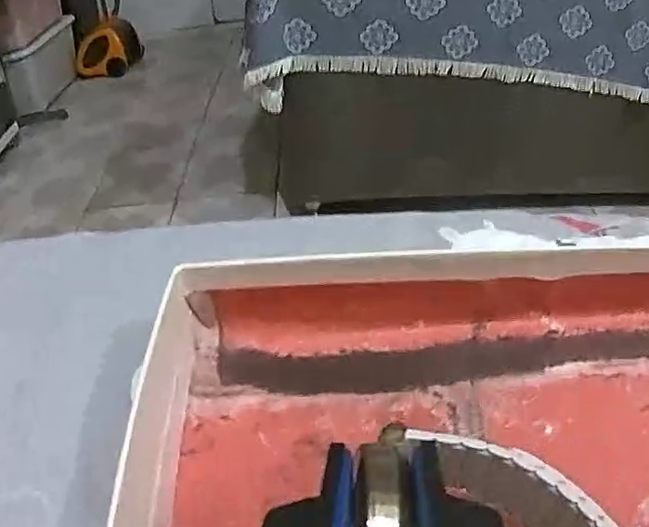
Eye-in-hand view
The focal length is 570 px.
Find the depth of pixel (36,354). 211 mm
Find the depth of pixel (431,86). 1258 mm
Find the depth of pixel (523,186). 1456 mm
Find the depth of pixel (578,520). 108 mm
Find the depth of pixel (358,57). 1201 mm
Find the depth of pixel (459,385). 189 mm
